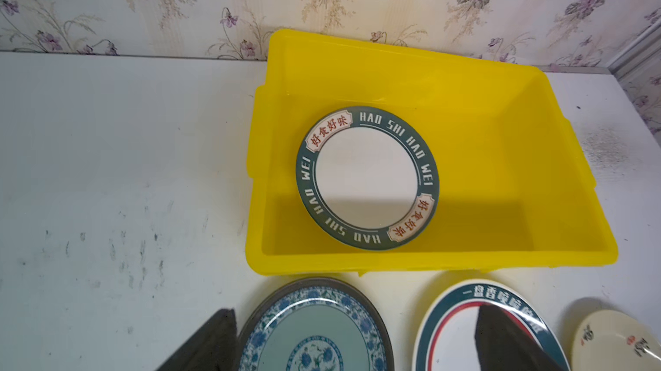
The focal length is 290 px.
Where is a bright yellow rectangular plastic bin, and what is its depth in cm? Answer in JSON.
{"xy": [520, 213], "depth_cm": 40.2}
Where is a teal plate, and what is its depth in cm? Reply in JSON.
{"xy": [317, 358], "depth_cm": 28.1}
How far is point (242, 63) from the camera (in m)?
0.419
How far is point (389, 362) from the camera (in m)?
0.282
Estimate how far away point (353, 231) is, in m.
0.326
